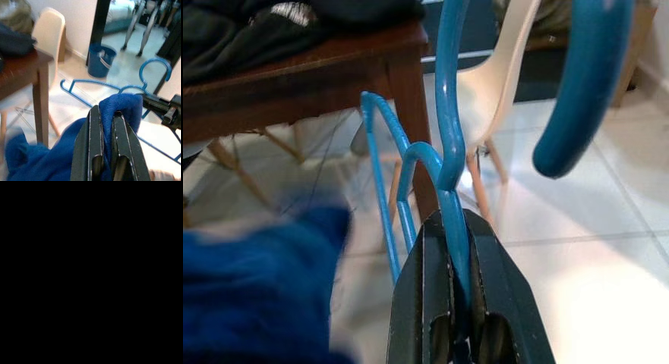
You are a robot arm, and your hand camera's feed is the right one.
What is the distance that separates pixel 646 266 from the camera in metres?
0.874

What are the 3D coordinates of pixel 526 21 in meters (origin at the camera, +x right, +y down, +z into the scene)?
(0.184, -0.289, 0.561)

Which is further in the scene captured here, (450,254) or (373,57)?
(373,57)

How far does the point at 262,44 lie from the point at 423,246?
0.389 m

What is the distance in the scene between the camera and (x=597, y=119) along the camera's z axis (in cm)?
6.9

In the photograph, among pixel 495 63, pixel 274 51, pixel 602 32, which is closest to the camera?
pixel 602 32

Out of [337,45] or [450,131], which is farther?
[337,45]

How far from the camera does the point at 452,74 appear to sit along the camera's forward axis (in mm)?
73

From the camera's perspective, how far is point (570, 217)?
3.358 ft

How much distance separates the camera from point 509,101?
0.650 meters

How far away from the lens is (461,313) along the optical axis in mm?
73

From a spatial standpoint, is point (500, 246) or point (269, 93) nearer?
point (500, 246)

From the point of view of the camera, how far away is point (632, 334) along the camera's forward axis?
76.1 cm

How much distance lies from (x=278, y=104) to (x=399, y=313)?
0.404 metres

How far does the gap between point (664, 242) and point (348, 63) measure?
1.030 m

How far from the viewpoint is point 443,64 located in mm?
72

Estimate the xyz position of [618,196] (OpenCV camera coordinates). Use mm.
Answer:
(672, 62, 1060)

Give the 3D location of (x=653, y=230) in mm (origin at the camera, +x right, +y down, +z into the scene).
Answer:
(708, 159, 951)

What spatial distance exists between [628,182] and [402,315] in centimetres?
126.8

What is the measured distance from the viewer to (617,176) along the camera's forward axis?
44.38 inches

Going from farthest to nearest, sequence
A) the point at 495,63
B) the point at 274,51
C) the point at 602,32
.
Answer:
the point at 495,63 > the point at 274,51 > the point at 602,32
